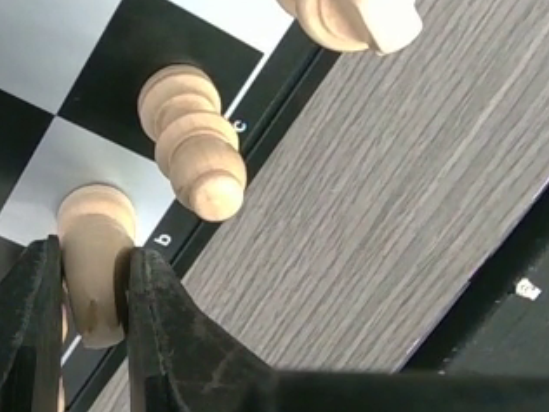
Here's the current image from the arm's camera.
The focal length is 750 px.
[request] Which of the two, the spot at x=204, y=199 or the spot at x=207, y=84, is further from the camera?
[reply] spot at x=207, y=84
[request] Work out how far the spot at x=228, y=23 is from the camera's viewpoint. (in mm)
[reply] 150
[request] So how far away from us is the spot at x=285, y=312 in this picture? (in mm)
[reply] 215
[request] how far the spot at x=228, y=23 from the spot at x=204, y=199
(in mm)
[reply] 47
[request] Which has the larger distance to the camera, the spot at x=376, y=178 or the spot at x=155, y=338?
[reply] spot at x=376, y=178
